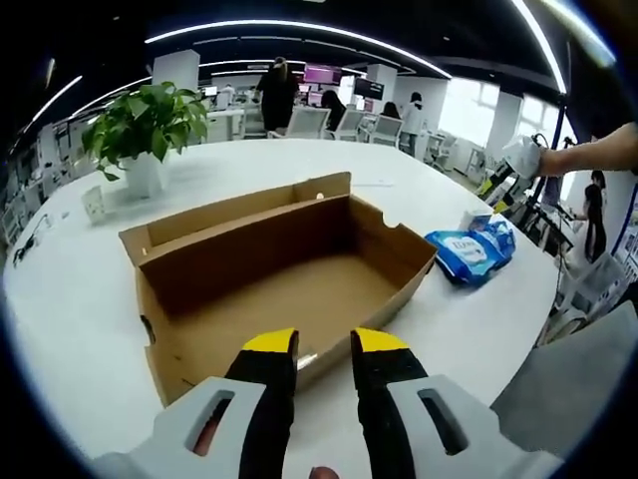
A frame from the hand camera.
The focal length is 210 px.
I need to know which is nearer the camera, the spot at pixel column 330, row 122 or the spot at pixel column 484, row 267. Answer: the spot at pixel column 484, row 267
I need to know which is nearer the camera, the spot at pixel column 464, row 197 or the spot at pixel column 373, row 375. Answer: the spot at pixel column 373, row 375
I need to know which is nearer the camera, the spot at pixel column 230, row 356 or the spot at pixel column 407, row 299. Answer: the spot at pixel column 230, row 356
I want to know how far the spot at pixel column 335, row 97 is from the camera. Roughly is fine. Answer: 93 inches
